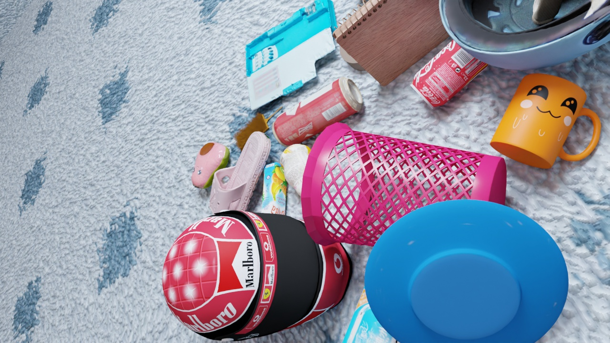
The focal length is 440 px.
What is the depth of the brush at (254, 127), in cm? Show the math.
Edge pixels: (238, 147), (282, 106)
Physical span parallel to the image plane: about 12.7 cm
Apparent span = sqrt((282 - 238)^2 + (147 - 106)^2) = 60 px
Distance = focal length * physical span / apparent span = 440 * 12.7 / 60 = 93.1 cm
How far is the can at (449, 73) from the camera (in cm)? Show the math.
Edge pixels: (421, 97), (469, 53)
Physical span parallel to the image plane: about 9.7 cm
Apparent span = sqrt((469 - 421)^2 + (97 - 53)^2) = 65 px
Distance = focal length * physical span / apparent span = 440 * 9.7 / 65 = 65.7 cm
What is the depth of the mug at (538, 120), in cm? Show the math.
Edge pixels: (509, 102), (596, 145)
Physical span parallel to the image plane: about 12.2 cm
Apparent span = sqrt((596 - 509)^2 + (145 - 102)^2) = 97 px
Distance = focal length * physical span / apparent span = 440 * 12.2 / 97 = 55.3 cm
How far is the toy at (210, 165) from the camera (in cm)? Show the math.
Edge pixels: (220, 143), (198, 187)
Physical span parallel to the image plane: about 10.9 cm
Apparent span = sqrt((220 - 198)^2 + (187 - 143)^2) = 49 px
Distance = focal length * physical span / apparent span = 440 * 10.9 / 49 = 97.9 cm
